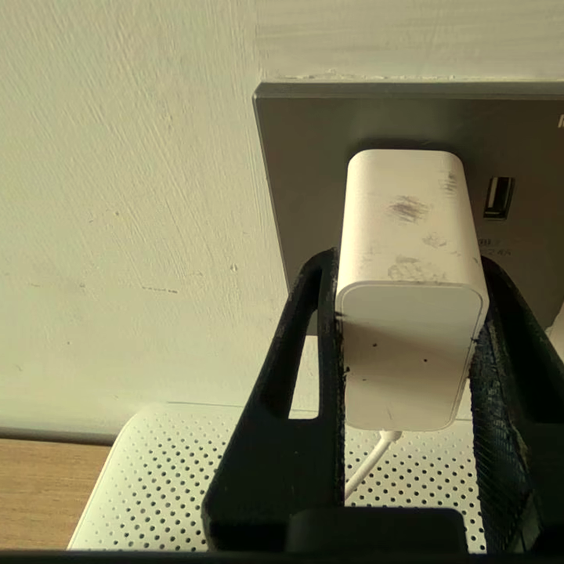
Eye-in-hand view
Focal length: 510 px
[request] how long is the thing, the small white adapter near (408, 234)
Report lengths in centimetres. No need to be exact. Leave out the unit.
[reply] 7
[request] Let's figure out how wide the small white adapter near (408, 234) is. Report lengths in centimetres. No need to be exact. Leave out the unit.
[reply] 3
